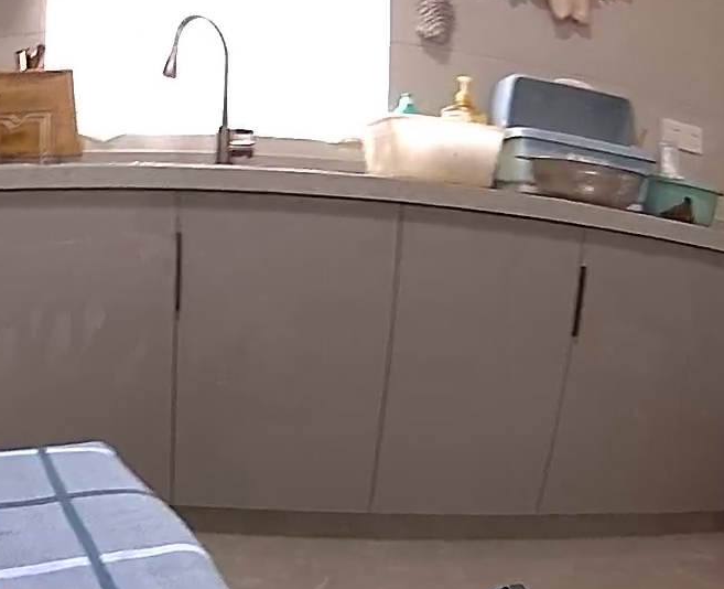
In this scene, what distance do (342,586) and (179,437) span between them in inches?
17.56

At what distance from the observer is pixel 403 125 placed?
132.6 centimetres

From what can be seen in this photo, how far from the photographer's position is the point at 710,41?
6.460 ft

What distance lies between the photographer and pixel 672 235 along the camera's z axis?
1.411m

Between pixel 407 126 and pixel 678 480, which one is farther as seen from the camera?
pixel 678 480

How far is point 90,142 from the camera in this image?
1.706 m

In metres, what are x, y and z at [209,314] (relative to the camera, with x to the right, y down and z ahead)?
(-0.290, 0.038, 1.284)

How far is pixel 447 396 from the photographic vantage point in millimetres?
1397

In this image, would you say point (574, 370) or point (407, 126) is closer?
point (407, 126)

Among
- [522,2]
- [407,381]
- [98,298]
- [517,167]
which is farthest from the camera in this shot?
[522,2]

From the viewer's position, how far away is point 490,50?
1853mm

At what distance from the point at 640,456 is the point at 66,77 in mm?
1672

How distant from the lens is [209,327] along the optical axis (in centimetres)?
128.8

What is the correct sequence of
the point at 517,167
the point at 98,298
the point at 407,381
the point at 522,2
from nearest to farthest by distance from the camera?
the point at 98,298, the point at 407,381, the point at 517,167, the point at 522,2

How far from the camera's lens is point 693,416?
1.520 metres

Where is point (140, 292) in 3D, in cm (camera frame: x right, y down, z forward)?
(-41.9, -0.8, 125.3)

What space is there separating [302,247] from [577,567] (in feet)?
3.050

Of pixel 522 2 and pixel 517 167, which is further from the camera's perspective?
pixel 522 2

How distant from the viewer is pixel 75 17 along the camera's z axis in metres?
1.648

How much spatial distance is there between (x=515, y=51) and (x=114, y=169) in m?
1.227

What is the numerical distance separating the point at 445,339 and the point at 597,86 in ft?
3.512

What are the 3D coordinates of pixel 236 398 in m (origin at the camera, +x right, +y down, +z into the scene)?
(-0.248, 0.206, 1.322)

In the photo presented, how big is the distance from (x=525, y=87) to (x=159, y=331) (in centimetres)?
110.1
